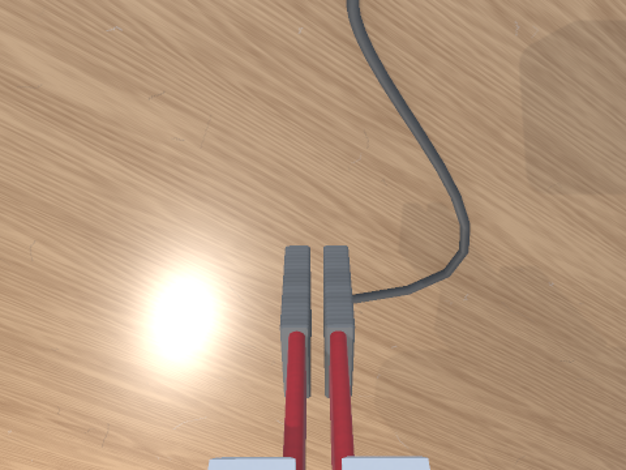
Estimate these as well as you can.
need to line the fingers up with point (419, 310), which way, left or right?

right

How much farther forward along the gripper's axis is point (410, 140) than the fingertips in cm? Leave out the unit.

11.4

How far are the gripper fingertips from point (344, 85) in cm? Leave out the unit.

11.4

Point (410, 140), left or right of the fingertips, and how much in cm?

right 4.2

